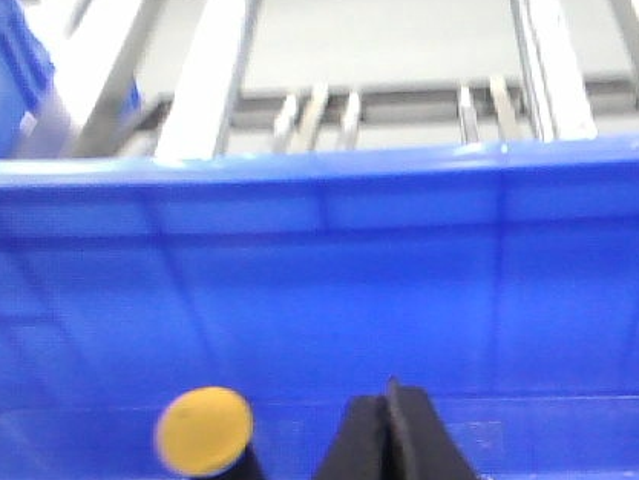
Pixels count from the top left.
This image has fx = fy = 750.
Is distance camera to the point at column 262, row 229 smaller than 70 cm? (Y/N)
Y

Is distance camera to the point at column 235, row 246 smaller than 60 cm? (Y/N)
Y

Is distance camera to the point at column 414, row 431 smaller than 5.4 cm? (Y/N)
N

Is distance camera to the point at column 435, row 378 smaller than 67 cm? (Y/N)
Y

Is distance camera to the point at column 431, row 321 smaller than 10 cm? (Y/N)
N

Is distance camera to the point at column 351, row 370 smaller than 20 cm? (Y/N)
N

